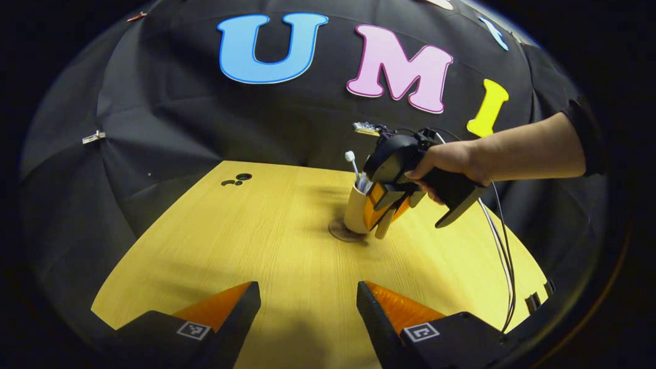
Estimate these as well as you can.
How far from the camera would you say the spot at [300, 304] is? Roughly is fine.
10 in

depth from camera for the spot at [324, 184]
Roughly is fine.
25 in

Please estimate how far the spot at [263, 112] lies from the spot at [348, 60]. Roughly is fine.
13 in

What's the distance from my viewpoint to the spot at [263, 112]? Roughly is fine.
22 in

Can you tell if the spot at [314, 344] is closer to the camera than the spot at [348, 60]?
Yes

From where this photo was taken, how far away is the spot at [226, 76]? Roughly is fine.
18 in

In this image, is the spot at [337, 207] over 8 in away from the camera?
Yes

Find the real distance, not the image one, between the spot at [226, 76] and the spot at [314, 344]. Roughly is fine.
30 in

